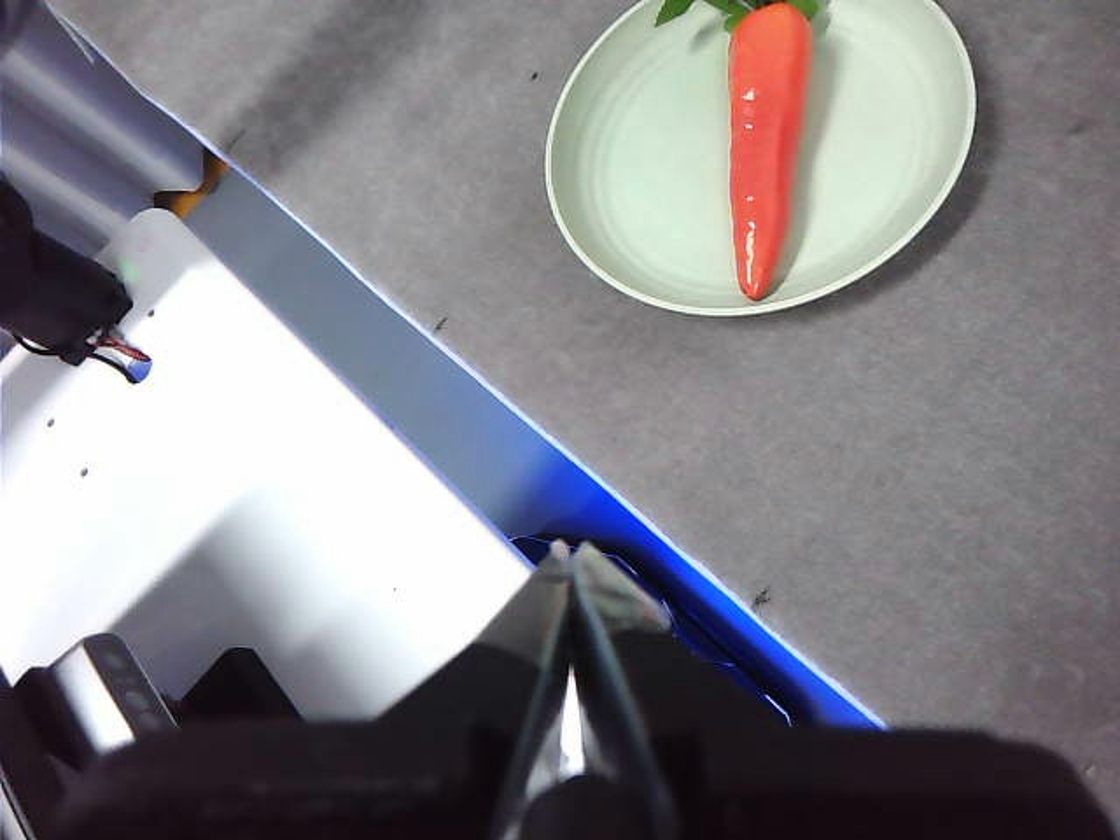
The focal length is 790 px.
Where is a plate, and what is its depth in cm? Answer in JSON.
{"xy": [639, 135], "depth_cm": 42.1}
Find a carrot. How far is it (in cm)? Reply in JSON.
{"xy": [772, 35], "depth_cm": 36.6}
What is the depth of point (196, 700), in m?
0.401
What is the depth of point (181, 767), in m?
0.053
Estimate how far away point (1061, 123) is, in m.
0.352
